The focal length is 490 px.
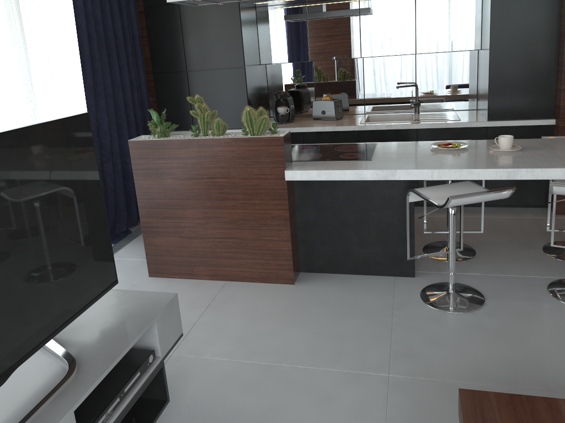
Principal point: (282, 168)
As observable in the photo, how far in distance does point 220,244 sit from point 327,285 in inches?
28.9

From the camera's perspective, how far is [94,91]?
3.85 meters

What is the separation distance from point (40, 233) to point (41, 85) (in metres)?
2.16

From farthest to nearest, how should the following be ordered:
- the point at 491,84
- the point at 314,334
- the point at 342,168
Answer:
the point at 491,84 → the point at 342,168 → the point at 314,334

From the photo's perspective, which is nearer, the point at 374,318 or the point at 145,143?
the point at 374,318

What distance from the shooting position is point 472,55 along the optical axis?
452 cm

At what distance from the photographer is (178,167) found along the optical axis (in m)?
3.09

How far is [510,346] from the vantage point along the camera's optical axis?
234 cm

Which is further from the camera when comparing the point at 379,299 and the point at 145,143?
the point at 145,143

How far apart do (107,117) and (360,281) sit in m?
2.42

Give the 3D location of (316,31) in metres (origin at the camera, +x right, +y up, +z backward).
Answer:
(0.32, 1.30, -4.63)

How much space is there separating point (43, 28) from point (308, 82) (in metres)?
2.49

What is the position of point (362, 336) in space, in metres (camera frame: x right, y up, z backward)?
(0.41, -0.87, -2.50)

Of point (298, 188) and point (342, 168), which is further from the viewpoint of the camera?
point (298, 188)

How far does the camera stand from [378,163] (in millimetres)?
2887

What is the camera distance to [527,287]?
9.37 feet

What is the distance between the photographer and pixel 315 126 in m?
4.36

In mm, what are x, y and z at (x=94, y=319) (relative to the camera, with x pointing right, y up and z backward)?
(-729, -587, -1884)

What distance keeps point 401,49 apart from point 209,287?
9.09 feet

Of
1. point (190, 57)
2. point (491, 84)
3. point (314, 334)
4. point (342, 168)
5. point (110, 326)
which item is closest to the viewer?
point (110, 326)

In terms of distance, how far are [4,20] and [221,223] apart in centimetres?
192

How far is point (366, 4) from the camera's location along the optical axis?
4.46 metres

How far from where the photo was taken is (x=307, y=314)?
2746mm
